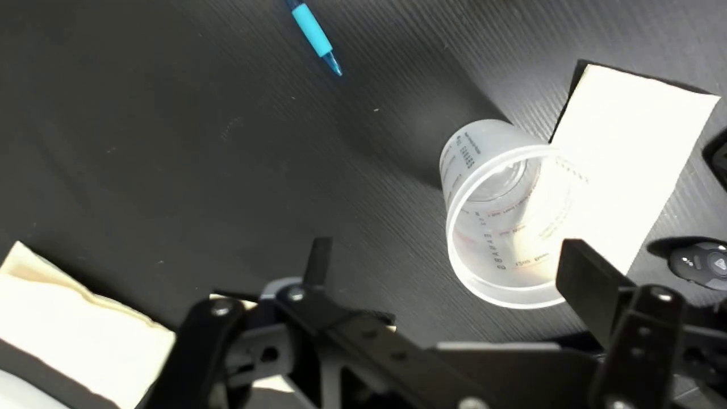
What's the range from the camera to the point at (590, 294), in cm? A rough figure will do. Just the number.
14

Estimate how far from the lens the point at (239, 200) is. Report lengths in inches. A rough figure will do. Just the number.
13

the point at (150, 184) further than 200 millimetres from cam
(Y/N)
Y

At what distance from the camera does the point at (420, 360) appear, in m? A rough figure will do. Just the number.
0.08

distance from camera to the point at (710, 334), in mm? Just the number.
110

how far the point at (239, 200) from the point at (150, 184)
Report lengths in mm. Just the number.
69

